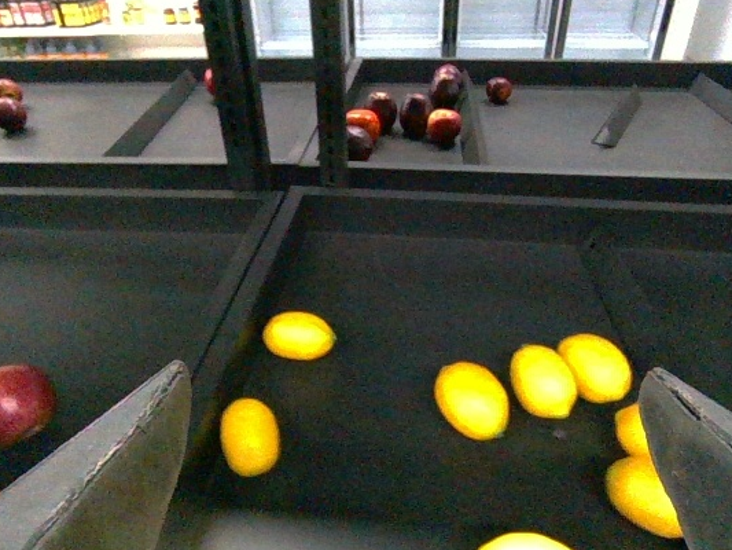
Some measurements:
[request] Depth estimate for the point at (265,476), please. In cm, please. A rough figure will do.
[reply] 55 cm or so.
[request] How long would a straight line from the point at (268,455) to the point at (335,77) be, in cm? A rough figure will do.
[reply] approx 54 cm
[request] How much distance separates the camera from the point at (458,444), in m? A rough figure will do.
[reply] Roughly 0.57 m from the viewpoint.
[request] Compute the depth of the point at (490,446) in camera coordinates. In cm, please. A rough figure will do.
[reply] That's 57 cm.
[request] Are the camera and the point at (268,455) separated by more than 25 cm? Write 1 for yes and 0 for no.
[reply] 1
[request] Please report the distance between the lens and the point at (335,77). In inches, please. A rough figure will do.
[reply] That's 31 in.
